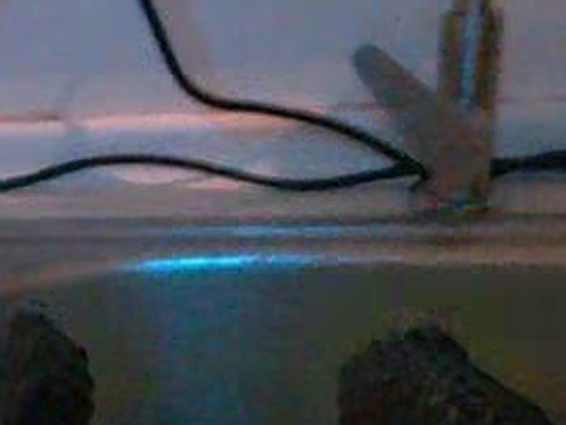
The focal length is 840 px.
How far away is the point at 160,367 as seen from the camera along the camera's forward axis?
1.187 ft

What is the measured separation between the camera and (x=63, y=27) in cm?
42.3

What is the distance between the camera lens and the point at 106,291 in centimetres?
35.6

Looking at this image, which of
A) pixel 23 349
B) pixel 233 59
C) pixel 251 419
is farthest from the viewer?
pixel 233 59

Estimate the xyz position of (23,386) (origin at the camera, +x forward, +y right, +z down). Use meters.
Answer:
(0.077, -0.025, 0.017)

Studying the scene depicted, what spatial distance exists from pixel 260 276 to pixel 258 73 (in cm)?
11.7

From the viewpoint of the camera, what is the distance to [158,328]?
360mm

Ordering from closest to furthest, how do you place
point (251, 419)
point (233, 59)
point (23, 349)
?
point (23, 349) → point (251, 419) → point (233, 59)

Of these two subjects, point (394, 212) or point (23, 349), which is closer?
point (23, 349)

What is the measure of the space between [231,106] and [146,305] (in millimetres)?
98

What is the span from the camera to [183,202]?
16.26 inches

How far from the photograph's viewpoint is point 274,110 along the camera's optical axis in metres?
0.394

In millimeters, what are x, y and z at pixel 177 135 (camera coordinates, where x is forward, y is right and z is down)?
(435, -56, -40)

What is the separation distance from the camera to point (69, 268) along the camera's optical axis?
1.169 feet

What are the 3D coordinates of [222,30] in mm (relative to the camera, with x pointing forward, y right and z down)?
(418, -31, -89)

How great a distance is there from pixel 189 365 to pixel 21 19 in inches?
7.86

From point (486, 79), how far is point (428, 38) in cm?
4.9

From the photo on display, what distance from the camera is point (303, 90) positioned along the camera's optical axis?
0.426 meters

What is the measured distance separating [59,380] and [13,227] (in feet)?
1.068

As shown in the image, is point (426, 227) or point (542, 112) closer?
point (426, 227)

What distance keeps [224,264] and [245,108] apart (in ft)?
0.246

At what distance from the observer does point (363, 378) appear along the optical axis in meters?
0.098

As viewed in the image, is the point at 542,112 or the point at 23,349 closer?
the point at 23,349
